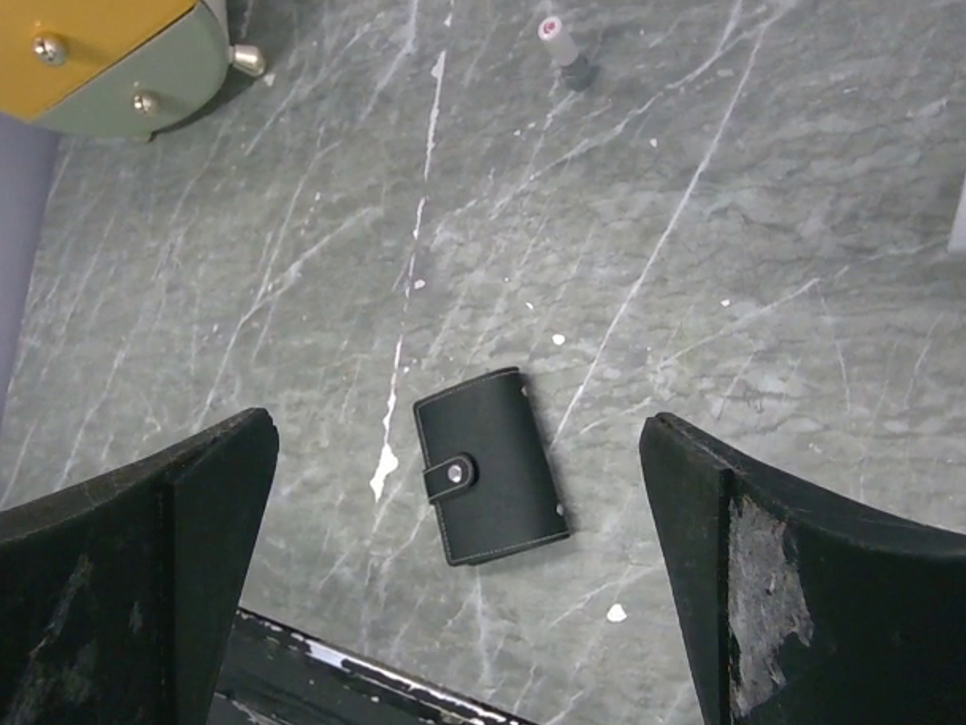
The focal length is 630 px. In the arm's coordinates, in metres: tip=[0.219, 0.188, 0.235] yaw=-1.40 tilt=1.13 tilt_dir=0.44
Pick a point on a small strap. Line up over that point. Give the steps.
Small strap: pixel (449, 479)
Spot straight below the gripper: (673, 445)
Offset right in the image ≈ -0.127 m
Offset up in the image ≈ -0.021 m
Image right, in the arm's axes = (cos(yaw), sin(yaw)) = (cos(-1.40), sin(-1.40)) = (0.170, -0.985)
Image up, in the arm's axes = (-sin(yaw), cos(yaw)) = (0.985, 0.170)
Move = offset right · image right + offset up · image up = -0.127 · (0.170, -0.985) + (-0.021) · (0.985, 0.170) = (-0.042, 0.122) m
Goal = tip + move = (0.219, 0.188) + (-0.042, 0.122) = (0.177, 0.310) m
Length of the move = √((-0.042)² + 0.122²) = 0.129 m
Lined up before moving (within 0.02 m)? 0.129 ≥ 0.02, so no
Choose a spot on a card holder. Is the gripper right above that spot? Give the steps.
Card holder: pixel (489, 481)
Spot straight below the gripper: (673, 445)
Offset right in the image ≈ -0.102 m
Offset up in the image ≈ -0.021 m
Image right, in the arm's axes = (cos(yaw), sin(yaw)) = (cos(-1.40), sin(-1.40)) = (0.170, -0.985)
Image up, in the arm's axes = (-sin(yaw), cos(yaw)) = (0.985, 0.170)
Move = offset right · image right + offset up · image up = -0.102 · (0.170, -0.985) + (-0.021) · (0.985, 0.170) = (-0.038, 0.097) m
Goal = tip + move = (0.219, 0.188) + (-0.038, 0.097) = (0.181, 0.285) m
Length of the move = √((-0.038)² + 0.097²) = 0.104 m
Lined up (within 0.02 m)? 0.104 ≥ 0.02, so no
